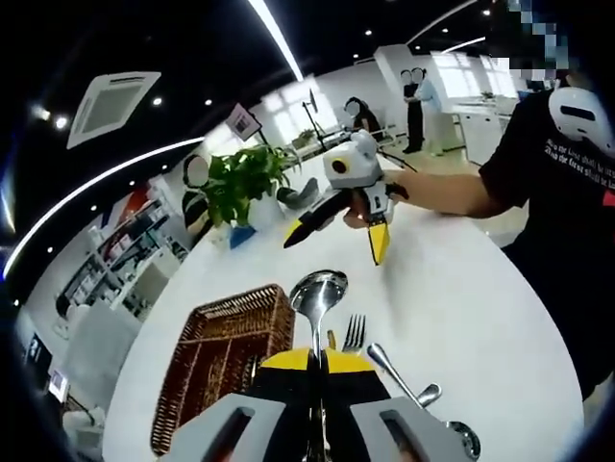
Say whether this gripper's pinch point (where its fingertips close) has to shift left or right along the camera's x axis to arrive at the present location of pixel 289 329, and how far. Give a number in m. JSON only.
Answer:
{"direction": "left", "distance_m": 0.042}

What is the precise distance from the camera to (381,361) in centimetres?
20.8

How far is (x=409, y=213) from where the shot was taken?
42.4 cm

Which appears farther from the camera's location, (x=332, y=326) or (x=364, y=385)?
(x=332, y=326)

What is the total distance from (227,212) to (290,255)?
278 millimetres

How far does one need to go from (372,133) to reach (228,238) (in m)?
2.54

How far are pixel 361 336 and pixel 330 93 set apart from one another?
5.25 meters

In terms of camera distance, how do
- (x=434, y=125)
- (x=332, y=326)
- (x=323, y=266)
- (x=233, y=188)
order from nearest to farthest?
1. (x=332, y=326)
2. (x=323, y=266)
3. (x=233, y=188)
4. (x=434, y=125)

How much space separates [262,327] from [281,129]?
4830 millimetres

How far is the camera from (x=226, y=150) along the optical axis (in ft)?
14.20

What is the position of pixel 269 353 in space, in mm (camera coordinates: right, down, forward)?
(-61, 130, 226)

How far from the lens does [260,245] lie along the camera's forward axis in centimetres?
62.1

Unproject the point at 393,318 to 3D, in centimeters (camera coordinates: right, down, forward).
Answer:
(10.1, 9.2, 25.0)

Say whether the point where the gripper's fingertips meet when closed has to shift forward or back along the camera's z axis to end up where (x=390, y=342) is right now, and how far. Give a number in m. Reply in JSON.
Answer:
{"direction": "forward", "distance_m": 0.101}

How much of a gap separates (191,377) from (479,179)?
0.65 metres

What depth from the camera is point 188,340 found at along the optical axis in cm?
33.9

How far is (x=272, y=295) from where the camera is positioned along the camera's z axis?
0.35m

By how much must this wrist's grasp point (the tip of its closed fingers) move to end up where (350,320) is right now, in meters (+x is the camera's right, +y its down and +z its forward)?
(0.048, 0.051, 0.152)

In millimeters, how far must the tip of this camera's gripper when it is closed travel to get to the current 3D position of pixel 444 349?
172

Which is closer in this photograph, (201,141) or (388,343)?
(388,343)

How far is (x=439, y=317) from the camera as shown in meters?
0.22

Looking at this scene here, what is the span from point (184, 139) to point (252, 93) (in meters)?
1.91

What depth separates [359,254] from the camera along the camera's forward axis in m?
0.39

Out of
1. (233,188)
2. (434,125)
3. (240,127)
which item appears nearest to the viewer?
(233,188)

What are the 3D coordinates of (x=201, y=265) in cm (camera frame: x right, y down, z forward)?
(-49.4, 6.4, 75.3)

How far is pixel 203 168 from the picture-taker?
1.31 metres
